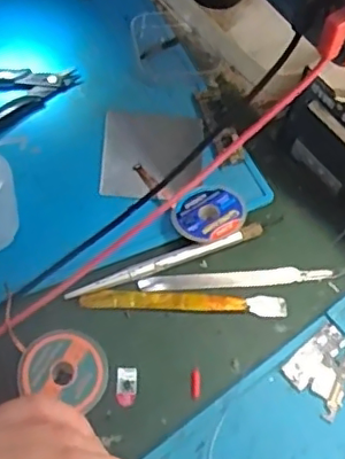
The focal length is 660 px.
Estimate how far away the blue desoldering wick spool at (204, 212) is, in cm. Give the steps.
Edges: (170, 215), (246, 215)
True span across the view ≈ 4.8 cm
Span in pixels = 246 - 170 = 76 px
Depth = focal length * true span / span in pixels = 660 * 4.8 / 76 = 41.7 cm
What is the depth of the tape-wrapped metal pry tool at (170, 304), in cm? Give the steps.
Edges: (81, 296), (286, 308)
True span across the view ≈ 12.1 cm
Span in pixels = sqrt((286 - 81)^2 + (308 - 296)^2) = 205 px
Depth = focal length * true span / span in pixels = 660 * 12.1 / 205 = 39.0 cm
